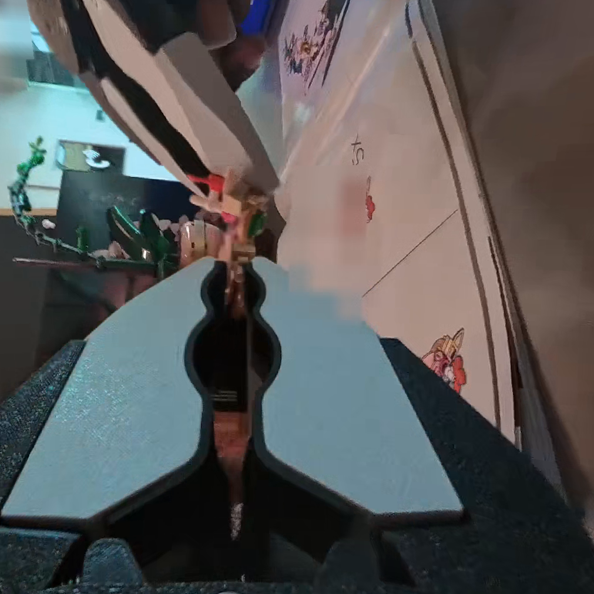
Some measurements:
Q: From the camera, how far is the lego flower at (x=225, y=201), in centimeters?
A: Approximately 15.2 centimeters
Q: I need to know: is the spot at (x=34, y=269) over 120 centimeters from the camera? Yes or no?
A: No
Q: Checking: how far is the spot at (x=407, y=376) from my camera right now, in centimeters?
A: Approximately 8.9 centimeters
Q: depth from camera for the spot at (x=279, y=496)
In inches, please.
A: Approximately 2.8 inches
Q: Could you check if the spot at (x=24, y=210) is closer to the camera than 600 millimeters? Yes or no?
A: Yes
